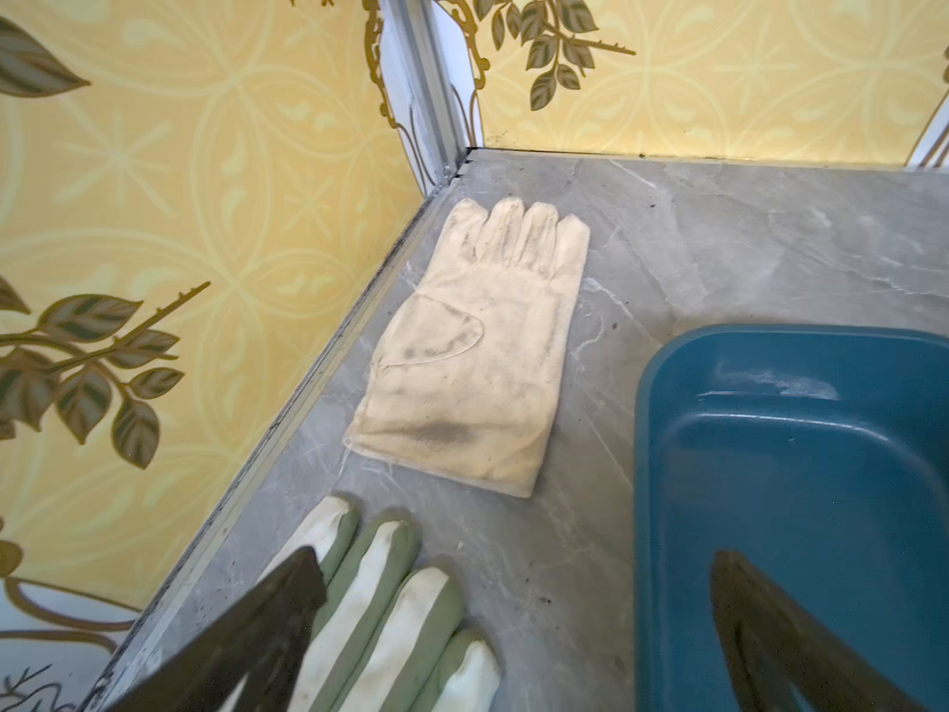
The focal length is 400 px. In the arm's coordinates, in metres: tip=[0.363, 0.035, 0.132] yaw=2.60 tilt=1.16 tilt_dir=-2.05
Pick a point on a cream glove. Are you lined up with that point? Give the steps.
Cream glove: pixel (455, 411)
Spot straight below the gripper: (545, 631)
Error right in the picture ≈ -0.052 m
Error up in the picture ≈ 0.116 m
Picture right, in the arm's axes = (cos(yaw), sin(yaw)) = (cos(2.60), sin(2.60)) = (-0.857, 0.516)
Picture up, in the arm's axes = (-sin(yaw), cos(yaw)) = (-0.516, -0.857)
Move = error right · picture right + error up · picture up = -0.052 · (-0.857, 0.516) + 0.116 · (-0.516, -0.857) = (-0.015, -0.126) m
Target = tip + move = (0.363, 0.035) + (-0.015, -0.126) = (0.348, -0.091) m
Length of the move = √((-0.015)² + (-0.126)²) = 0.127 m
Lined up (within 0.02 m)? 0.127 ≥ 0.02, so no
